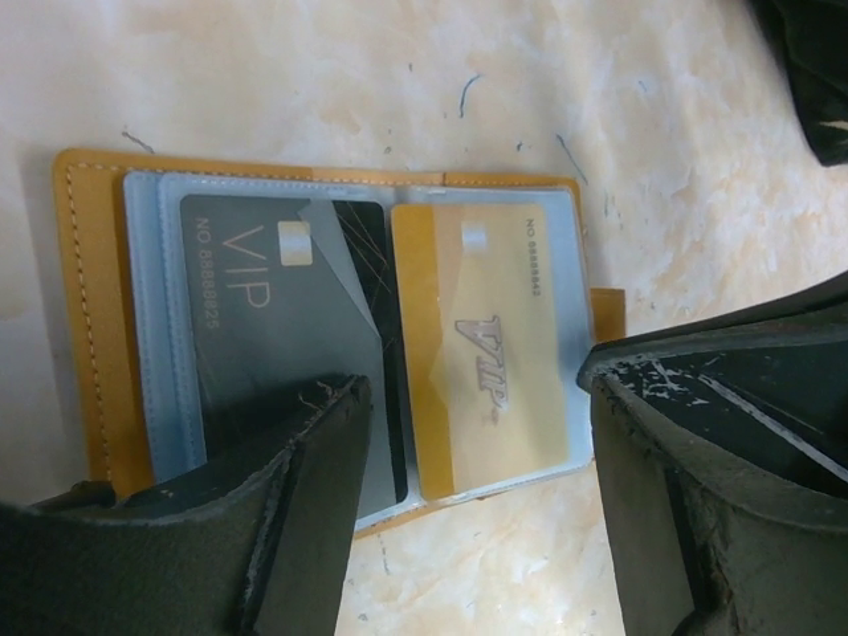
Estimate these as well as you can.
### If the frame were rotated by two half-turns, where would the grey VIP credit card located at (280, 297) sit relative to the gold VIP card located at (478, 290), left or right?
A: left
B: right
A

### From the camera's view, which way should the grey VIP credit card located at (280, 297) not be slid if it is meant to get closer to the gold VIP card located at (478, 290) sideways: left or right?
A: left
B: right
A

